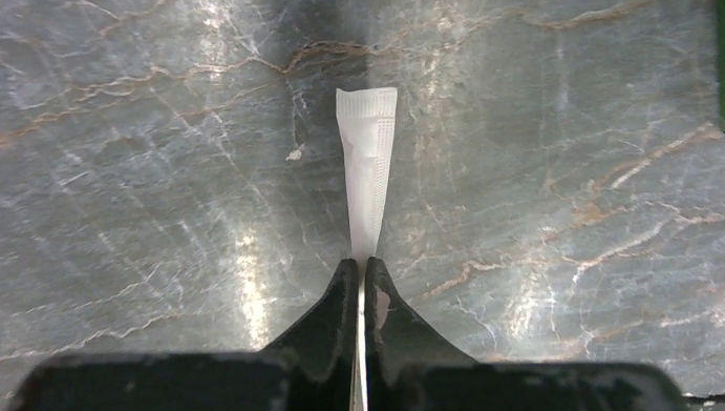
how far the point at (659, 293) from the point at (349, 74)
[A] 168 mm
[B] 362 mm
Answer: [A]
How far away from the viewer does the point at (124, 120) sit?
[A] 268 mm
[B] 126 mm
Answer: [B]
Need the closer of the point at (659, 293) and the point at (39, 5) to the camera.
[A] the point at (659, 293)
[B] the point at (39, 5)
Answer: [B]
